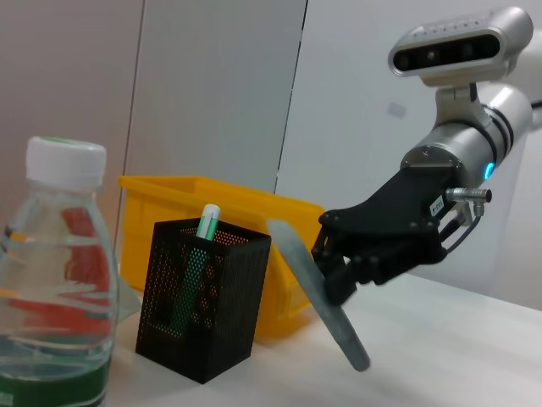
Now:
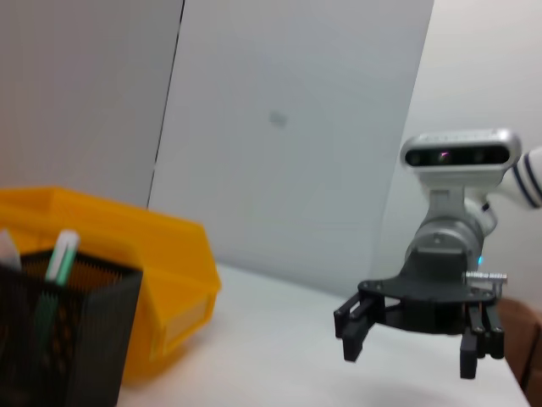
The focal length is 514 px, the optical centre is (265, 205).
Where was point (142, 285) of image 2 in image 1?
[271, 250]
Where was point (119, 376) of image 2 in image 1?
[253, 327]
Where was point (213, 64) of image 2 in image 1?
[333, 67]
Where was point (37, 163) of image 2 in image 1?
[181, 159]
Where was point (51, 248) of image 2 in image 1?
[198, 218]
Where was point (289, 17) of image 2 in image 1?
[407, 16]
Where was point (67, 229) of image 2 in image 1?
[210, 204]
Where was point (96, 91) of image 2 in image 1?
[229, 97]
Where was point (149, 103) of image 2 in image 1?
[274, 106]
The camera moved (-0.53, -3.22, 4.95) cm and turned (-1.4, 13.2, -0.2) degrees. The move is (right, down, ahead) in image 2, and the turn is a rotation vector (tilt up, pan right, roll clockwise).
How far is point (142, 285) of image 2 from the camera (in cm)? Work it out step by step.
Match in image 1: (271, 250)
Lens distortion: small
Corrected for the turn = (271, 250) rotated by (1.4, -13.2, 0.2) degrees = (151, 238)
Disparity in y = 238 − 285 = -47 px
Pixels from centre = 238 − 205 = 33 px
Depth = (focal length × move down − pixels from centre × move ahead) ÷ disparity = (514 × (-3.22) − 33 × 4.95) ÷ (-47) = (-1655.08 − 163.35) ÷ (-47) = -1818.43 ÷ (-47) = 38.7 cm
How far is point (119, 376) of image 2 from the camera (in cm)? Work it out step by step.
Match in image 1: (253, 327)
Lens distortion: small
Corrected for the turn = (253, 327) rotated by (1.4, -13.2, 0.2) degrees = (132, 317)
Disparity in y = 317 − 376 = -59 px
Pixels from centre = 317 − 205 = 112 px
Depth = (focal length × move down − pixels from centre × move ahead) ÷ disparity = (514 × (-3.22) − 112 × 4.95) ÷ (-59) = (-1655.08 − 554.4) ÷ (-59) = -2209.48 ÷ (-59) = 37.4 cm
